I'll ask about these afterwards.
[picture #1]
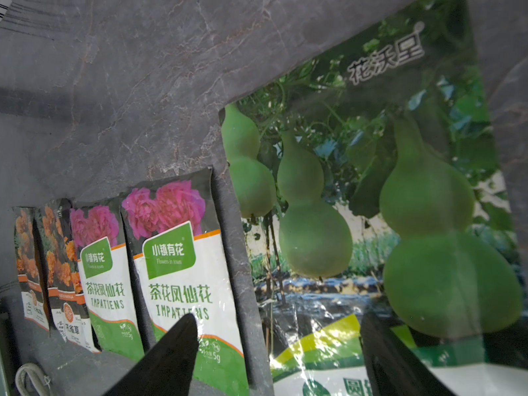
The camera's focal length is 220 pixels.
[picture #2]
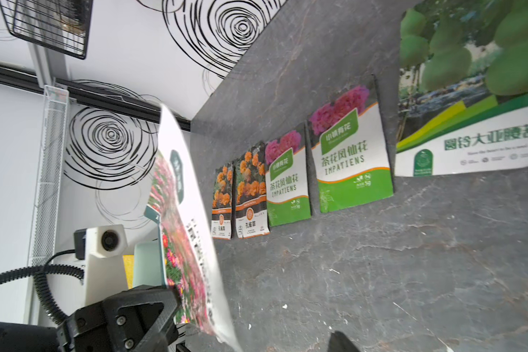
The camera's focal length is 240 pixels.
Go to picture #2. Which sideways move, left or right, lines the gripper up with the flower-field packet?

Right

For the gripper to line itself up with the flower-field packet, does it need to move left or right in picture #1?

Left

